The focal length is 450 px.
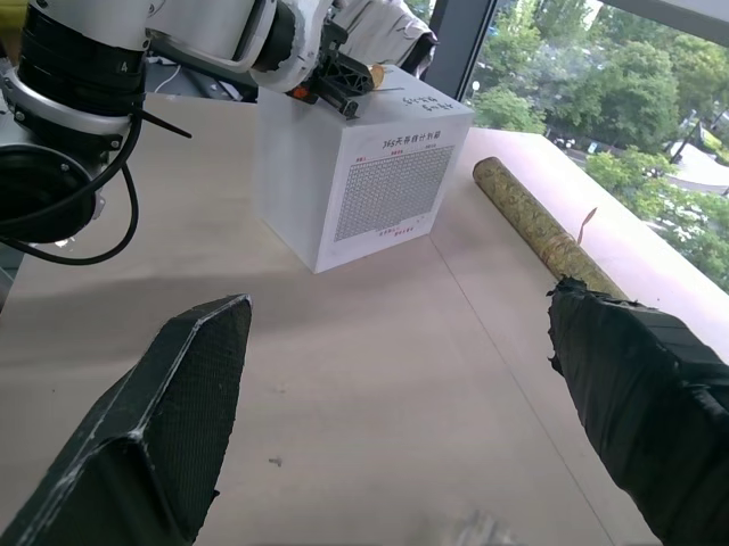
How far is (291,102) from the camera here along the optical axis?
1.188ft

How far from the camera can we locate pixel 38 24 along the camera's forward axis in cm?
22.1

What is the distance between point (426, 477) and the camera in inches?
11.29

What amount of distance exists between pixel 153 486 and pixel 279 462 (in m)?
0.230

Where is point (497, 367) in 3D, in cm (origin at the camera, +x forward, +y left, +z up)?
(37.2, -11.5, -7.8)

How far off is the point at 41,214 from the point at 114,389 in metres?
0.230

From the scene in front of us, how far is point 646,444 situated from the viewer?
0.229 ft

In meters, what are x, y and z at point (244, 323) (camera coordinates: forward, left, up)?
(0.097, 0.025, -0.011)

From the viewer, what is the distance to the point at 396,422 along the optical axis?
31.3 cm

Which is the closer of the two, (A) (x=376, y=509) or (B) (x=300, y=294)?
(A) (x=376, y=509)

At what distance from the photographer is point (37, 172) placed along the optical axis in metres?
0.241

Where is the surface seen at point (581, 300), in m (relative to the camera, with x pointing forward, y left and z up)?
(0.089, -0.045, -0.005)

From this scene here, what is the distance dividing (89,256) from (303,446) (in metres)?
0.236

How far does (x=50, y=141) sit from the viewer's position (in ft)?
0.808

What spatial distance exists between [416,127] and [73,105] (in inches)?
9.98

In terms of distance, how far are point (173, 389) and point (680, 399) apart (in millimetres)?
73

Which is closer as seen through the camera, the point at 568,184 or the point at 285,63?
the point at 285,63

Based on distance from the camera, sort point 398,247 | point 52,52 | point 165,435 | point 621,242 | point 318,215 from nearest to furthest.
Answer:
1. point 165,435
2. point 52,52
3. point 318,215
4. point 398,247
5. point 621,242

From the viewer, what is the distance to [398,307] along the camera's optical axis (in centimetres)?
40.0

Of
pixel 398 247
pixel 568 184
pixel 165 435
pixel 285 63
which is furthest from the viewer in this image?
pixel 568 184

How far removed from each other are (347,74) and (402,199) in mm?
133

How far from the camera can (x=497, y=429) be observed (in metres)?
0.326

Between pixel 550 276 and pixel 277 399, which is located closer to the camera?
pixel 277 399
